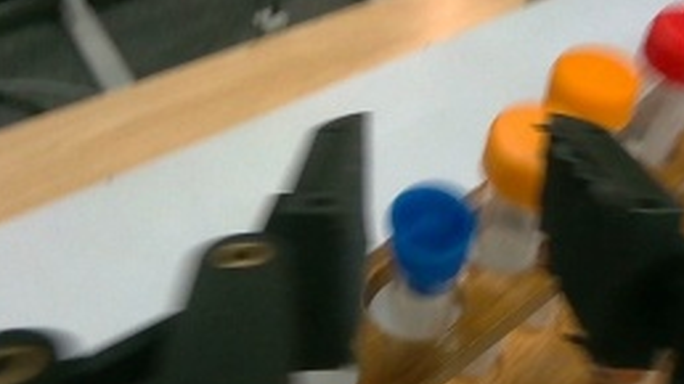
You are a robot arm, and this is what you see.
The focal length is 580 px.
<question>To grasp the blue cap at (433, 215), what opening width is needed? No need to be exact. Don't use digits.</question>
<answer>fourteen millimetres</answer>
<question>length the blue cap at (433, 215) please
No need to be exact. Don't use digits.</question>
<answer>twenty millimetres</answer>
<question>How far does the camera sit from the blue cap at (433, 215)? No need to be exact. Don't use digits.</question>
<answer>one hundred six millimetres</answer>
